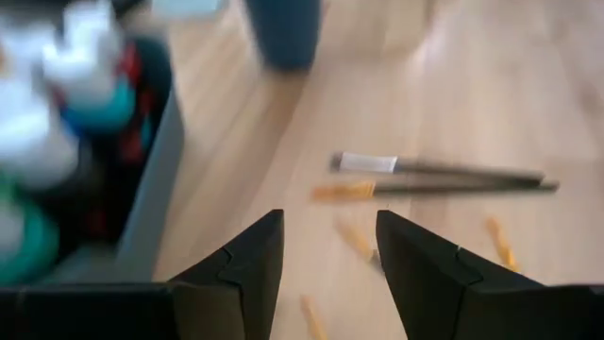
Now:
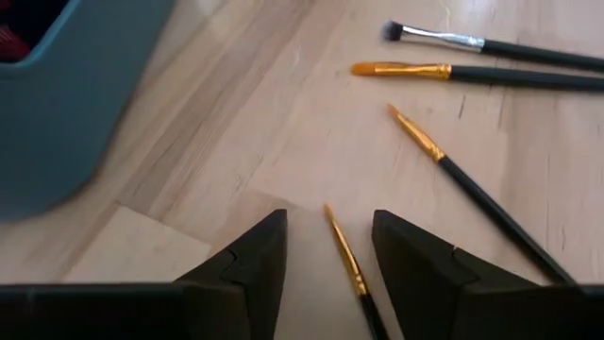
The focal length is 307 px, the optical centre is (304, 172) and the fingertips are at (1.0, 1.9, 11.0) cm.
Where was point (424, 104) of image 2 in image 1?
[359, 216]
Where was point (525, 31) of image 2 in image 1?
[423, 150]
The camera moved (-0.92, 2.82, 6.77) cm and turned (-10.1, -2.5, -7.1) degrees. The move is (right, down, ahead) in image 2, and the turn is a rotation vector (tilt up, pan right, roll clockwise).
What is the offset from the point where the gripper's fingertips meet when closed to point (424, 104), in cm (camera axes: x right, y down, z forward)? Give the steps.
In image 1: (359, 216)
Lens distortion: small
Corrected for the turn = (359, 216) rotated by (10.1, 2.5, 7.1) degrees = (370, 169)
Disparity in y = 169 - 104 = 65 px
Pixels from centre = 169 - 172 = -3 px
Depth = (focal length × move down - pixels from centre × move ahead) / disparity = (307 × 2.82 - (-3) × 6.77) / 65 = (865.74 - (-20.31)) / 65 = 886.05 / 65 = 13.6 cm
Right of the camera = (x - centre x) × depth / focal length = (424 - 304) × 13.6 / 307 = 5.3 cm
Down from the camera = (y - centre y) × depth / focal length = (104 - 172) × 13.6 / 307 = -3.0 cm
Offset = (right, down, depth) - fingertips = (5.3, -3.0, 13.6) - (1.0, 1.9, 11.0) = (4.3, -4.9, 2.6) cm
Between the fingers? no
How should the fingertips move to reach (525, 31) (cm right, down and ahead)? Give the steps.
In image 1: (423, 150)
Lens distortion: small
Corrected for the turn = (423, 150) rotated by (10.1, 2.5, 7.1) degrees = (447, 110)
Disparity in y = 110 - 31 = 79 px
Pixels from centre = 110 - 172 = -62 px
Depth = (focal length × move down - pixels from centre × move ahead) / disparity = (307 × 2.82 - (-62) × 6.77) / 79 = (865.74 - (-419.74)) / 79 = 1285.48 / 79 = 16.3 cm
Right of the camera ≈ 11.9 cm
Down from the camera ≈ -7.6 cm
Offset = (right, down, depth) - fingertips = (11.9, -7.6, 16.3) - (1.0, 1.9, 11.0) = (10.9, -9.5, 5.3) cm
Between the fingers? no
